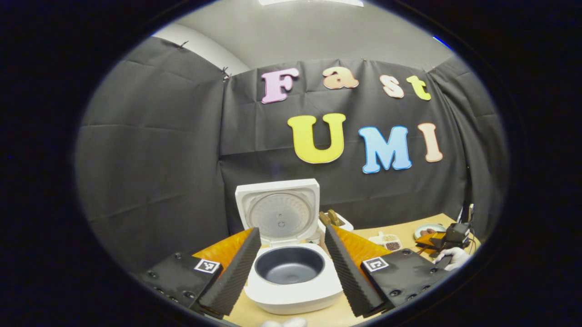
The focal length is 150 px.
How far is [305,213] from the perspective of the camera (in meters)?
0.462

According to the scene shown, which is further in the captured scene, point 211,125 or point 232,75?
point 232,75

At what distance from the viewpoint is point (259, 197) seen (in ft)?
1.350

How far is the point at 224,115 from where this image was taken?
0.999m

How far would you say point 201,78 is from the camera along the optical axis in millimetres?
750

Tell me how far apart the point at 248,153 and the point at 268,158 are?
0.485ft

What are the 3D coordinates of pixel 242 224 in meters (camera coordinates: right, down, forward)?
(-0.381, 0.516, 0.988)

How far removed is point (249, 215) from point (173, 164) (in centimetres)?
57.5

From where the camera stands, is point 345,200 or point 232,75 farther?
point 232,75

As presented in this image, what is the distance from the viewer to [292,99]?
0.902 meters

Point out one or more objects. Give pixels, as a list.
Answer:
- white rice cooker [291, 290]

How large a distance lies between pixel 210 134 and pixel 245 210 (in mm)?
772

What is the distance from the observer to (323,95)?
85.9 centimetres

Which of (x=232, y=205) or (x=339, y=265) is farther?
(x=232, y=205)

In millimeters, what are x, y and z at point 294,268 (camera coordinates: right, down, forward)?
(11, 444, 419)

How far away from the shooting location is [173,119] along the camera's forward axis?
0.588 meters

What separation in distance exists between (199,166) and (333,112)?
94.4 cm

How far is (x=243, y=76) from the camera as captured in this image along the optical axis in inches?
39.12
